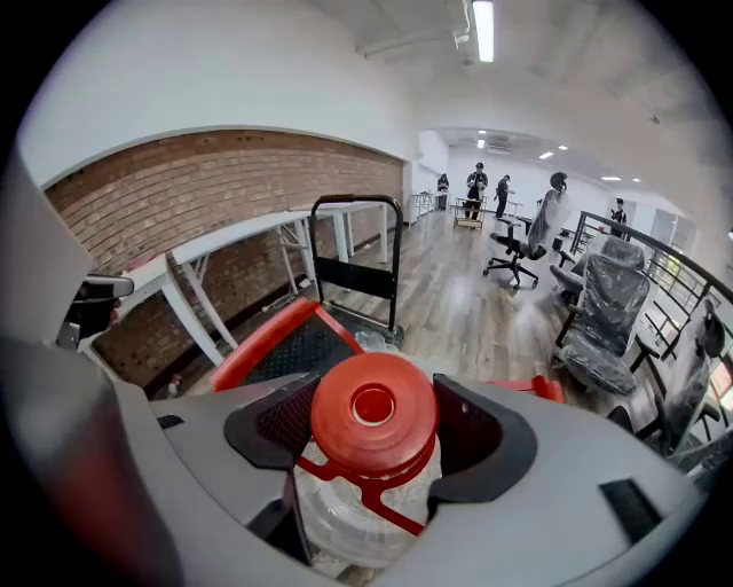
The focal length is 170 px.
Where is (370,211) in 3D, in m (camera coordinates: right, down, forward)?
(-0.082, -1.285, 2.559)

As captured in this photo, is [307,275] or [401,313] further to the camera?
[307,275]

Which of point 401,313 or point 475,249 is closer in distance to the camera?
point 401,313

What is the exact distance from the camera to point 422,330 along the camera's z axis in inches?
45.38

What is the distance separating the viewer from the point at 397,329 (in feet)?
3.018

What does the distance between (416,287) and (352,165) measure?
1.731 metres

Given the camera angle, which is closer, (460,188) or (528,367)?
(528,367)

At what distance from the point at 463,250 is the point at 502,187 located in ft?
14.676

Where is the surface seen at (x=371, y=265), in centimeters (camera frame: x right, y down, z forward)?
(-4.9, -33.7, 205.7)

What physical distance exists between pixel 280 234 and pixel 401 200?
301.4 cm

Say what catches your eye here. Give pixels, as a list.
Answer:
- water jug (343, 519)

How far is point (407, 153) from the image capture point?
2772mm

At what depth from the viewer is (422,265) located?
6.657ft

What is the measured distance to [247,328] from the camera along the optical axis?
1.188 m

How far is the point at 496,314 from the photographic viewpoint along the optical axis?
4.063 feet

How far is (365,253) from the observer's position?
2384 mm

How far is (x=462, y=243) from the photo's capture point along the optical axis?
2.721 meters

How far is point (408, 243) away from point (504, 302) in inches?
68.40
